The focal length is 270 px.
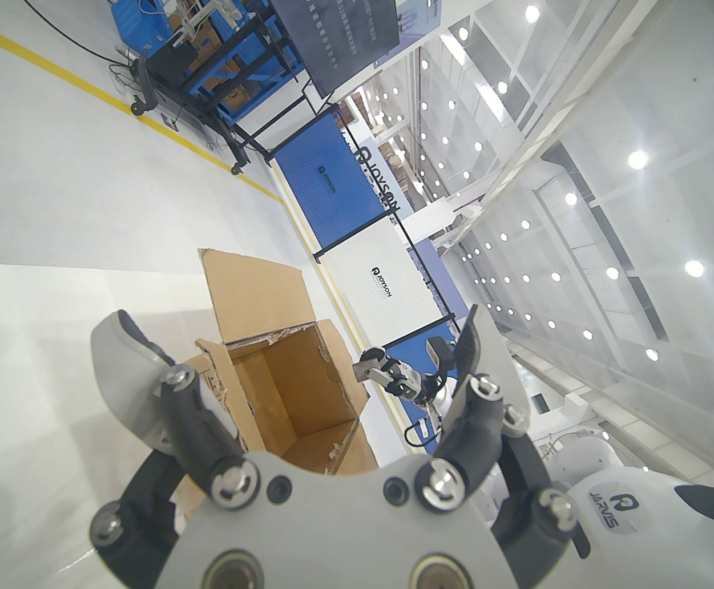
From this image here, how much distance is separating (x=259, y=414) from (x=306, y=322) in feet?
0.678

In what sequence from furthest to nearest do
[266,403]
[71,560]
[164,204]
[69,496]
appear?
[164,204] > [266,403] > [69,496] > [71,560]

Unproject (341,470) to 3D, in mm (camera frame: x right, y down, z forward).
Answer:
(-24, 276, 418)

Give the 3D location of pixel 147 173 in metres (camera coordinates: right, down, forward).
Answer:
(-1.166, -0.676, 1.414)

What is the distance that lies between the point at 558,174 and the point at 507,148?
0.966 meters

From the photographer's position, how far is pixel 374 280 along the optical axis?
10.546 feet

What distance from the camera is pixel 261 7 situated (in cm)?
183.3

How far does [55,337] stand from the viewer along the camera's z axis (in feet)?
0.904

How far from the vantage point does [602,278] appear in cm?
500.1

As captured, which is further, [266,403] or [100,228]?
[100,228]

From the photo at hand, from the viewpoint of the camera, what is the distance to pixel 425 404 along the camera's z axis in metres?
0.567

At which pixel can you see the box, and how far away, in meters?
[258,300], 0.402 meters

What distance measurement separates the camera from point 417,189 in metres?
6.738

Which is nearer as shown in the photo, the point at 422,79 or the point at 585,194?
the point at 585,194

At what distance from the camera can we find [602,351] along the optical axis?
5827 mm

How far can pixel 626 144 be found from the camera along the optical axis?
12.532ft

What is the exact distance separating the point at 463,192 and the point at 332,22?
455.9 cm

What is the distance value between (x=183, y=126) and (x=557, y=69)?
4.748m
